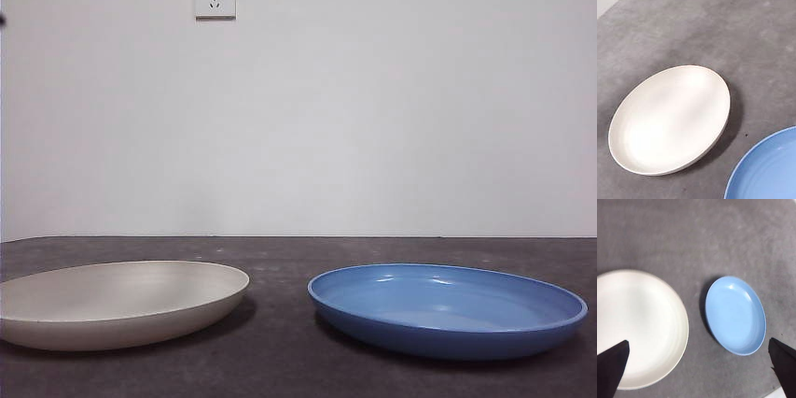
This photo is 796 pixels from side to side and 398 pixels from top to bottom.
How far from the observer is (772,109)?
485 mm

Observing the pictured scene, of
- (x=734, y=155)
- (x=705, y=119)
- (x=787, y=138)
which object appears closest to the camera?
(x=787, y=138)

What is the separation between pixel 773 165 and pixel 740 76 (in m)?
0.17

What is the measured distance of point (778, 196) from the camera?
0.40 m

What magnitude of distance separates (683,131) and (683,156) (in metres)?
0.04

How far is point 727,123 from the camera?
500 mm

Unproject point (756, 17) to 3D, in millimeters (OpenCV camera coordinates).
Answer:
(108, -148, 622)

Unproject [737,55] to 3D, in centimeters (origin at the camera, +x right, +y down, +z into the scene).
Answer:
(6.9, -7.3, 57.9)

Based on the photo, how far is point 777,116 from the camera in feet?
1.55

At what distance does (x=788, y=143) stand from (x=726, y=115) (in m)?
0.10

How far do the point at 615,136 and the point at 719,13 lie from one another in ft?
1.02

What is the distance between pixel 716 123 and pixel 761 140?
6.8 centimetres

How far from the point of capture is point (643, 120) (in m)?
0.56

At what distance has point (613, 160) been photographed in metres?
0.54

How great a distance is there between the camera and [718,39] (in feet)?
2.06

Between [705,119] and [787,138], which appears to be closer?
[787,138]

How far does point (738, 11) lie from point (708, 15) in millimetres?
64

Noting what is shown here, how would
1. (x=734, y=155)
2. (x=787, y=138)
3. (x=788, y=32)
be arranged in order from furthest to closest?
(x=788, y=32)
(x=734, y=155)
(x=787, y=138)

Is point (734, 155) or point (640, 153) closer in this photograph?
point (734, 155)

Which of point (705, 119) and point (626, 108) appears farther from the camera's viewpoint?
point (626, 108)

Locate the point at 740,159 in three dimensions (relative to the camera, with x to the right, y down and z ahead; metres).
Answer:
(0.054, 0.073, 0.425)

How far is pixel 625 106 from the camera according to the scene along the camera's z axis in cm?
57.3

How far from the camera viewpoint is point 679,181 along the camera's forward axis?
47.2cm
